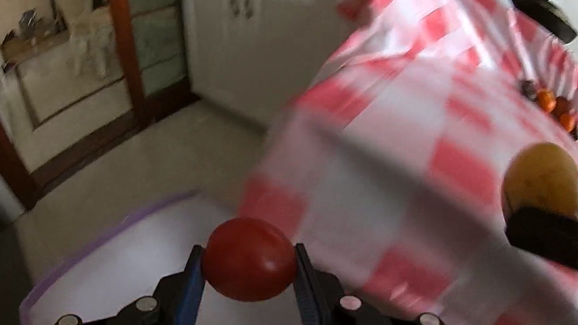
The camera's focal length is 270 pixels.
distance from camera to the tomato near 249,262 in inches? Format: JSON Answer: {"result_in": 4}
Would the tomato near 249,262 make it through a 2 in-wide passage? Format: JSON Answer: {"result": true}
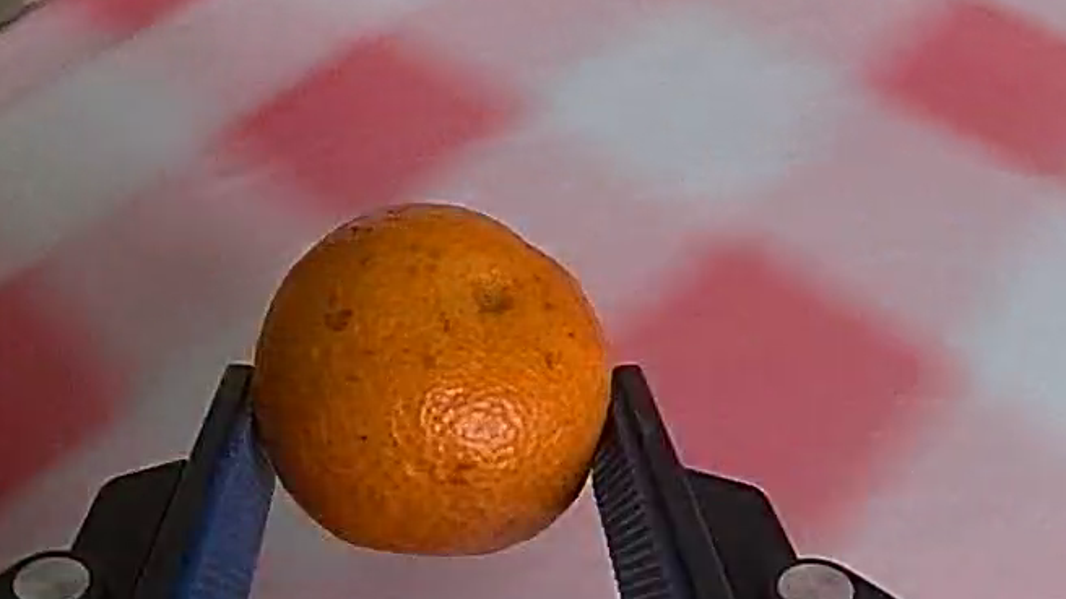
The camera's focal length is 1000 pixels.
distance from camera to the orange near 429,366 in inches? Format: JSON Answer: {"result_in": 4}
Would the orange near 429,366 make it through a 2.9 in-wide passage? Format: JSON Answer: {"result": true}
